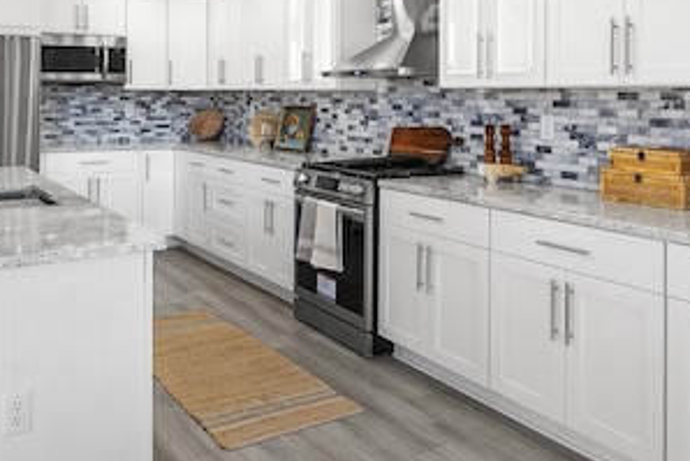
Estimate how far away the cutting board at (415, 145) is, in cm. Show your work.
Edge pixels: (389, 137), (451, 147)
True size ≈ 37.0 cm
Apparent size = √((451 - 389)² + (147 - 137)²) = 63 px
Focal length ≈ 730 px
Distance from the camera = focal length × true size / apparent size = 730 × 37.0 / 63 = 428.7 cm
